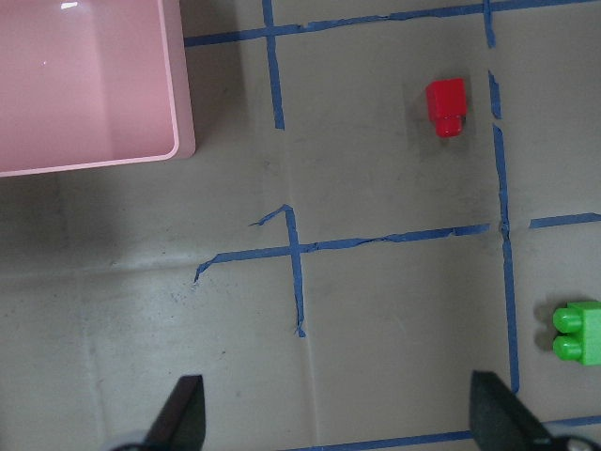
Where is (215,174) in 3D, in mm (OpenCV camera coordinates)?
(-97, -57, 485)

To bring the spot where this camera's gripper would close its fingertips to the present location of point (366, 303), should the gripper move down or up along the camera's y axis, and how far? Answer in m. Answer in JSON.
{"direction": "down", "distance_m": 0.032}

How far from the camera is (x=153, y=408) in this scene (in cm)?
51.0

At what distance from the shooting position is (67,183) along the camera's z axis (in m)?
0.49

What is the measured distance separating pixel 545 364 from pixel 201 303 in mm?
403

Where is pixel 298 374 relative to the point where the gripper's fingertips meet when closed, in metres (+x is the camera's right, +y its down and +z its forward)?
(-0.017, 0.115, 0.346)

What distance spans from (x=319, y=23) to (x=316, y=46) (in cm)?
2.4

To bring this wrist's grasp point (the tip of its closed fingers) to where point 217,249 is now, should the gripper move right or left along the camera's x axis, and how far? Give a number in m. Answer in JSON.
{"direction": "left", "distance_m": 0.108}

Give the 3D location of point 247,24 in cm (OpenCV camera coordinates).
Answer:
(-5.9, -21.6, 47.0)

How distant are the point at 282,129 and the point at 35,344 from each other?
37.7 centimetres

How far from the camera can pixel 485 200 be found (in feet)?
1.60

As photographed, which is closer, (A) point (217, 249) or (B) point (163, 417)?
(B) point (163, 417)

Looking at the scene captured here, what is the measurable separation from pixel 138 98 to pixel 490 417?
1.513ft

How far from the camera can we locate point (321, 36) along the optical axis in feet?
1.55

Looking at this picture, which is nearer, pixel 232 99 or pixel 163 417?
pixel 163 417

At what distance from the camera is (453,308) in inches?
19.63

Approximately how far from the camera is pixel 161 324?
0.50 meters

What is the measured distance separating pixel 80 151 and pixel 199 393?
422mm

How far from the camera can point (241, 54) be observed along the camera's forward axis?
0.47 metres

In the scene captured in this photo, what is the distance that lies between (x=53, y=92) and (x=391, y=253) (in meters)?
0.41

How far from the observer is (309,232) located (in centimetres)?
49.1

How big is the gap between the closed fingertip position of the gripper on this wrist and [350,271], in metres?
0.34

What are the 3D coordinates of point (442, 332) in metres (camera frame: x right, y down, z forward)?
(0.161, 0.122, 0.501)

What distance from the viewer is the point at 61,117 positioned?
0.48 meters
